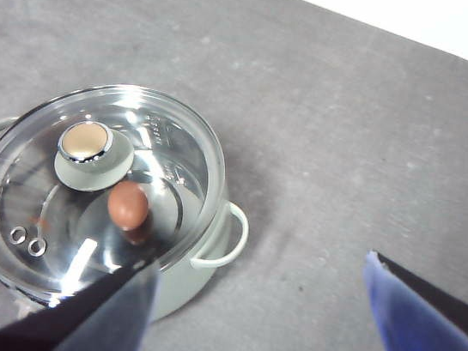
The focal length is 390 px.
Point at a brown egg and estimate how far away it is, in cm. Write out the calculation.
Location: (127, 205)
Edges: (109, 214), (145, 196)
Span in the image = sqrt((145 - 109)^2 + (214 - 196)^2) = 40 px
Real span ≈ 4.2 cm
Distance from the camera = focal length * real span / span in the image = 390 * 4.2 / 40 = 41.0 cm
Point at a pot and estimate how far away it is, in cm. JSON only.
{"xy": [187, 283], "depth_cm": 39.2}
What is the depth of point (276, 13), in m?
0.74
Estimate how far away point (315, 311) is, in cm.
45.9
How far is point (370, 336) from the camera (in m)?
0.45
